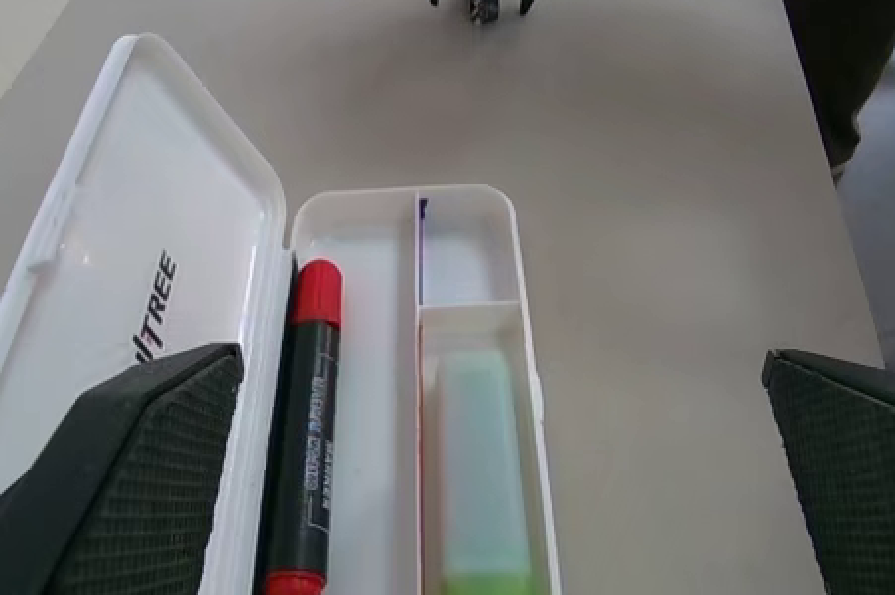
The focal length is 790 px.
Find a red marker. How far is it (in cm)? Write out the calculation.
Position in the image: (304, 484)
Endpoints: (282, 431), (331, 435)
Span in the image = √((331 − 282)² + (435 − 431)²) = 49 px
Physical span ≈ 1.5 cm
Distance from the camera = focal length × physical span / span in the image = 790 × 1.5 / 49 = 24.2 cm
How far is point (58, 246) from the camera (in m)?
0.18
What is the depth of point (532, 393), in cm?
26.0
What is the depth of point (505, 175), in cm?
34.5
